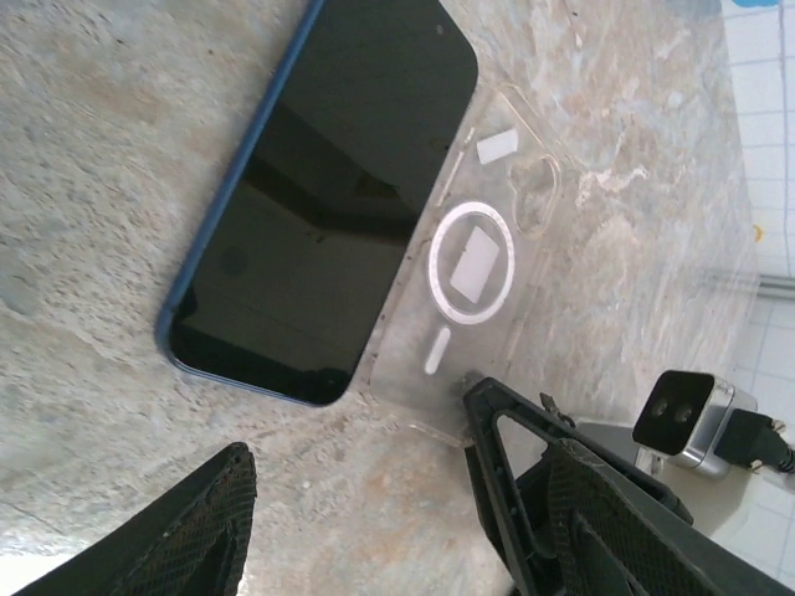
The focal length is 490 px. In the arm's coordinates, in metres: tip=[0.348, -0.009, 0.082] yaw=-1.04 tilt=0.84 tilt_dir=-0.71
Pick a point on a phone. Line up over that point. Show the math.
Phone: pixel (275, 303)
Spot straight below the gripper: (231, 376)
Offset right in the picture ≈ 0.016 m
Offset up in the picture ≈ 0.020 m
Picture right, in the arm's axes = (cos(yaw), sin(yaw)) = (cos(-1.04), sin(-1.04)) = (0.506, -0.862)
Picture up, in the arm's axes = (-sin(yaw), cos(yaw)) = (0.862, 0.506)
Move = offset right × picture right + offset up × picture up = 0.016 × (0.506, -0.862) + 0.020 × (0.862, 0.506) = (0.025, -0.004) m
Target = tip + move = (0.348, -0.009) + (0.025, -0.004) = (0.373, -0.013) m
Distance to move = √(0.025² + (-0.004)²) = 0.025 m
Already lined up (within 0.02 m)? 0.025 ≥ 0.02, so no
